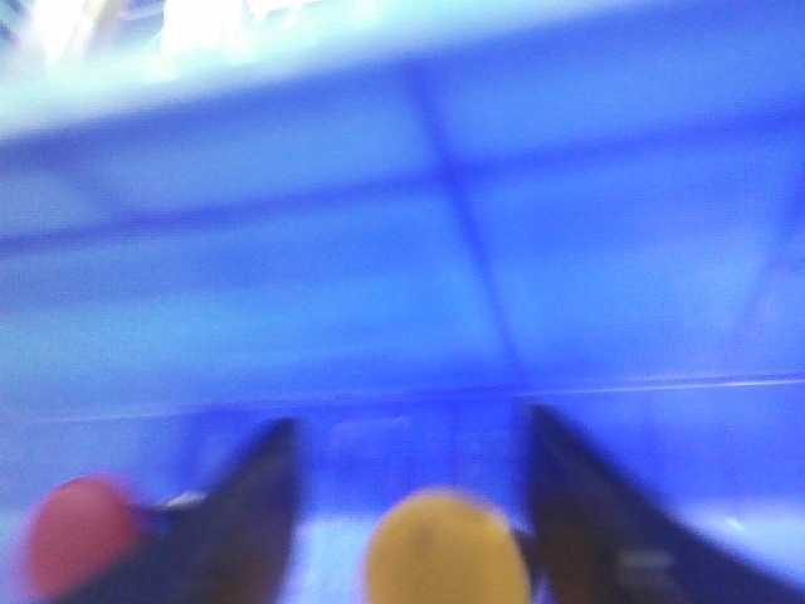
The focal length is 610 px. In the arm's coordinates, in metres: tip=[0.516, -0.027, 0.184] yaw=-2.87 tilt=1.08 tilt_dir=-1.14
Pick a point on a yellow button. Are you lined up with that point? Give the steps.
Yellow button: at (445, 554)
Going straight down, the gripper lands at: (446, 504)
Gap right in the picture ≈ -0.001 m
Gap up in the picture ≈ -0.010 m
Picture right, in the arm's axes = (cos(yaw), sin(yaw)) = (cos(-2.87), sin(-2.87)) = (-0.963, -0.268)
Picture up, in the arm's axes = (-sin(yaw), cos(yaw)) = (0.268, -0.963)
Move = gap right × picture right + gap up × picture up = -0.001 × (-0.963, -0.268) + (-0.010) × (0.268, -0.963) = (-0.002, 0.010) m
Goal = tip + move = (0.516, -0.027) + (-0.002, 0.010) = (0.514, -0.017) m
Distance to move = √((-0.002)² + 0.010²) = 0.010 m
Lined up (within 0.02 m)? 0.010 < 0.02, so yes
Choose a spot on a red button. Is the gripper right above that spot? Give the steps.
Red button: at (74, 536)
Going straight down, the gripper lands at: (446, 504)
Gap right in the picture ≈ -0.094 m
Gap up in the picture ≈ 0.003 m
Picture right, in the arm's axes = (cos(yaw), sin(yaw)) = (cos(-2.87), sin(-2.87)) = (-0.963, -0.268)
Picture up, in the arm's axes = (-sin(yaw), cos(yaw)) = (0.268, -0.963)
Move = gap right × picture right + gap up × picture up = -0.094 × (-0.963, -0.268) + 0.003 × (0.268, -0.963) = (0.091, 0.022) m
Goal = tip + move = (0.516, -0.027) + (0.091, 0.022) = (0.607, -0.005) m
Distance to move = √(0.091² + 0.022²) = 0.094 m
Lined up (within 0.02 m)? 0.094 ≥ 0.02, so no
